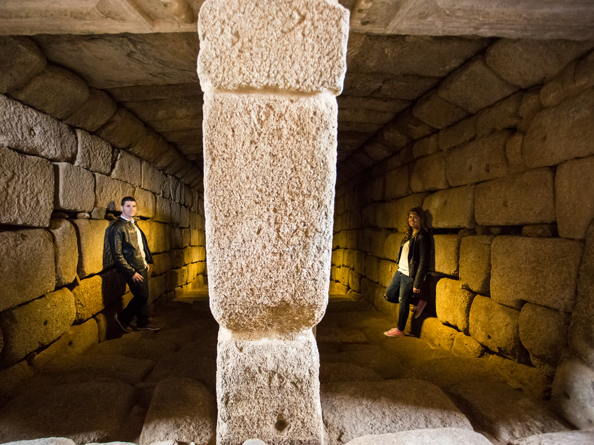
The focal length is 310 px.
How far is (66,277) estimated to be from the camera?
8.63ft

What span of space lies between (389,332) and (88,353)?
2976mm

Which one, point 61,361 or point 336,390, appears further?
point 61,361

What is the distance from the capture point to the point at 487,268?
2687 millimetres

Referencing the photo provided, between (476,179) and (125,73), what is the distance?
10.2ft

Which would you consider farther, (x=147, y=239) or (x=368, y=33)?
(x=147, y=239)

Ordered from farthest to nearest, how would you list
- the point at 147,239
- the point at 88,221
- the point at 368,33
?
the point at 147,239 > the point at 88,221 > the point at 368,33

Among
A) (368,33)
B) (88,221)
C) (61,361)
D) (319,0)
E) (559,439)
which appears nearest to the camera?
(319,0)

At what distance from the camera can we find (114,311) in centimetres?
340

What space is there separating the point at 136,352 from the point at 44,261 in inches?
41.5

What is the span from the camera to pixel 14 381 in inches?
77.6

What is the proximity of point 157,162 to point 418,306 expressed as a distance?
401 cm

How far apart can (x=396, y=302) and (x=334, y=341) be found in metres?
1.07

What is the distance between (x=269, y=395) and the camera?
1.36 meters

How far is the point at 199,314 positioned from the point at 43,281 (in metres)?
1.92

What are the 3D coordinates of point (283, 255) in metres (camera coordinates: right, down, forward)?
(-0.06, 0.13, 1.28)

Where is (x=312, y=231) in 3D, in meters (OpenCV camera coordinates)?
(0.06, 0.04, 1.27)

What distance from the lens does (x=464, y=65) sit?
94.8 inches

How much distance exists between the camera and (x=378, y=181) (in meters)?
4.95

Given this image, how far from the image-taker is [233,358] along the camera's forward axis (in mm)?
1343

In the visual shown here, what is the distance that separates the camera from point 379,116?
11.9ft

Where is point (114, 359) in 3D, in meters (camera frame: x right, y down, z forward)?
(-1.47, 1.10, 2.44)

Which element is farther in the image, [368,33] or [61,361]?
[61,361]
